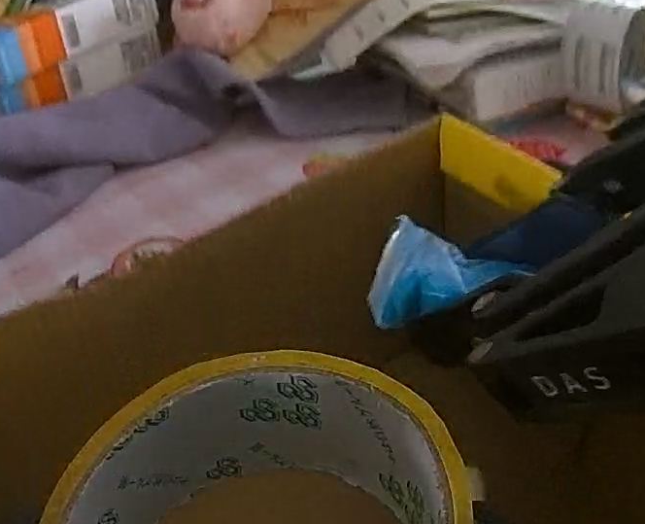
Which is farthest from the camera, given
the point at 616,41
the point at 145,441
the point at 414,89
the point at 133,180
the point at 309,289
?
the point at 414,89

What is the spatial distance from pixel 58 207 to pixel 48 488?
10.64 inches

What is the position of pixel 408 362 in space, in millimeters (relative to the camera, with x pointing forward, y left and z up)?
(337, -41, -46)

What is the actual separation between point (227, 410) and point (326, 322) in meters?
0.155

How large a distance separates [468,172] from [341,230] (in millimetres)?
57

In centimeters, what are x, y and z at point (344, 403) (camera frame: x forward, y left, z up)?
(14.3, -0.5, -2.8)

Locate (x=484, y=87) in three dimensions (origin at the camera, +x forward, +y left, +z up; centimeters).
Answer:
(48.2, -11.2, 12.1)

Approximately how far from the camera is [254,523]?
0.278m

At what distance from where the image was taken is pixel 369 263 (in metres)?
0.297

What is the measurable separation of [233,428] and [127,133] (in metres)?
0.412

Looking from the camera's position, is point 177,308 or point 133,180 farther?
point 133,180

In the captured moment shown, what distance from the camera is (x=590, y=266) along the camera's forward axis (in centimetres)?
14.2

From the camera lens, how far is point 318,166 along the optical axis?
0.501m

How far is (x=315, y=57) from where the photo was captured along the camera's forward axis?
0.541 metres

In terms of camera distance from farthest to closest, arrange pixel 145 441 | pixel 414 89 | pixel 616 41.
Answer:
pixel 414 89
pixel 616 41
pixel 145 441

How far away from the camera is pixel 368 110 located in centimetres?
54.2

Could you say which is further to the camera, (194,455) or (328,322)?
(328,322)

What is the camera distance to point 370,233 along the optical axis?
291mm

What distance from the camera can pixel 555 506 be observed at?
0.888 ft

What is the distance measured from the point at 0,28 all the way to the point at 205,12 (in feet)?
0.510

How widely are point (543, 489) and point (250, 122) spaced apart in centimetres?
38.0

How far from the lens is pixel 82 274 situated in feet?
1.403

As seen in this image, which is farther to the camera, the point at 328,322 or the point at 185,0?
the point at 185,0
